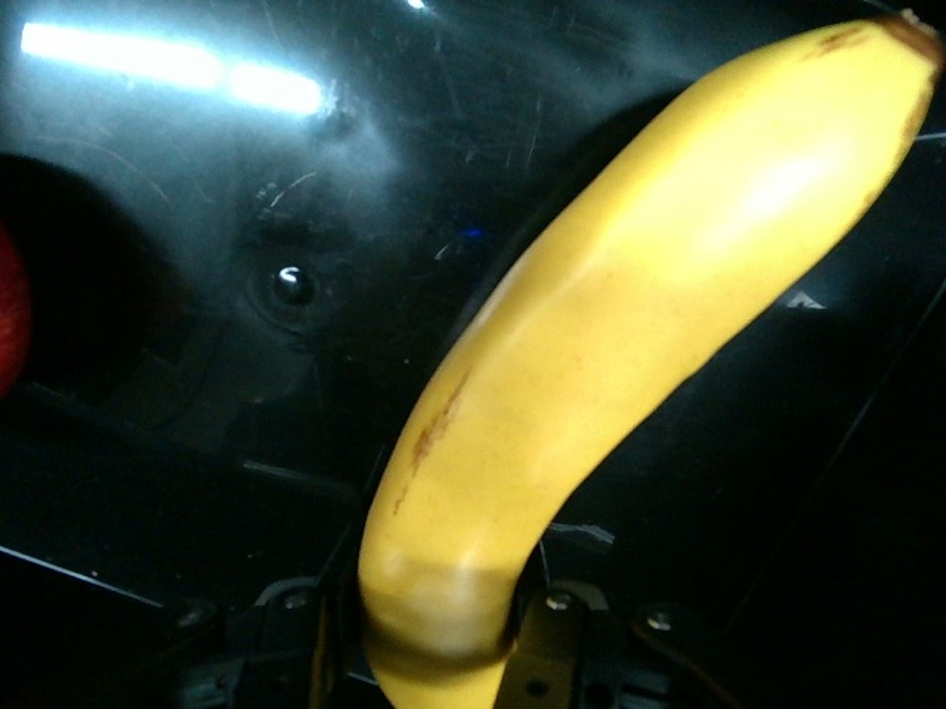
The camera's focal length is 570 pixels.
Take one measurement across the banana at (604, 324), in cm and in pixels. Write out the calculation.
True span ≈ 3.9 cm
Edge pixels: (519, 259), (681, 382)
Span in the image = √((681 − 519)² + (382 − 259)²) = 203 px
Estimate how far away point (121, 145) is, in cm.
13.5
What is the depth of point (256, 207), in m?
0.137
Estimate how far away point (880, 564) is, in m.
0.144
